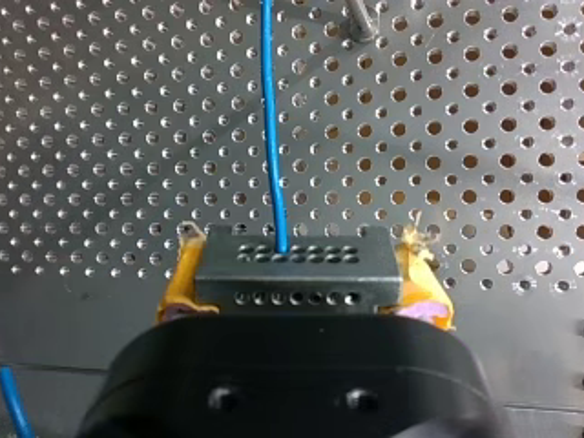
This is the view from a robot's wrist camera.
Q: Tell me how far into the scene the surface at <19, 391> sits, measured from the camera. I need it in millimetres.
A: Looks like 397 mm.
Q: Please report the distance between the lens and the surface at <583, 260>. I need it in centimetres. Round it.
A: 30 cm from the camera.
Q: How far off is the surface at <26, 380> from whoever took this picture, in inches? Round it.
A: Estimated at 16 in.
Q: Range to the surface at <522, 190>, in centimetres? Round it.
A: About 31 cm from the camera.
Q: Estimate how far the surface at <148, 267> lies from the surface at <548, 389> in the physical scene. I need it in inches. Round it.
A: Straight line: 10 in.
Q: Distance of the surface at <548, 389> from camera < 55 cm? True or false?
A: True.
